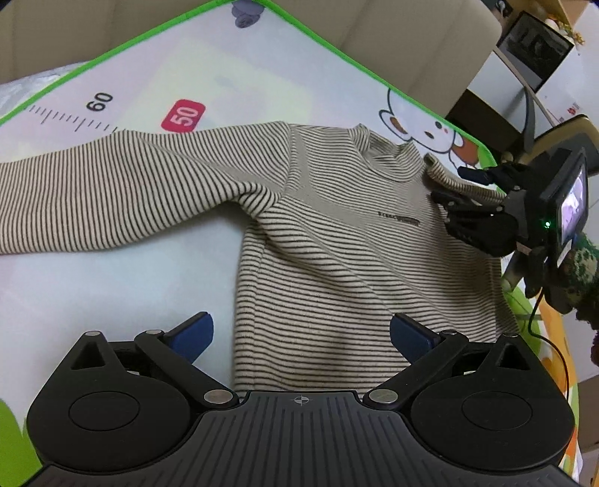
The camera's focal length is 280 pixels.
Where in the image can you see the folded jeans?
This photo doesn't show any folded jeans.

